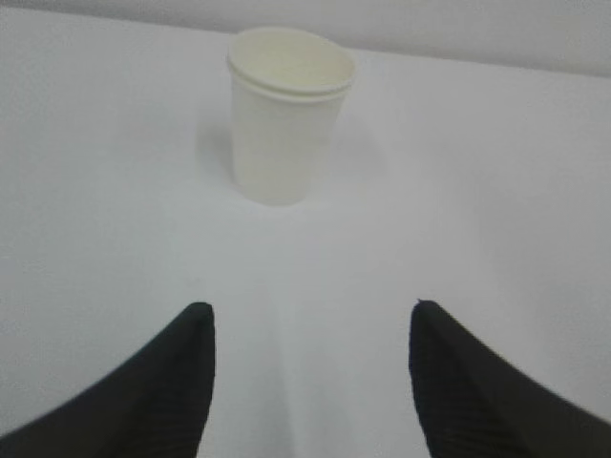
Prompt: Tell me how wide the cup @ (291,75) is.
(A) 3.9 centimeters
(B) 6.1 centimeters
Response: (B) 6.1 centimeters

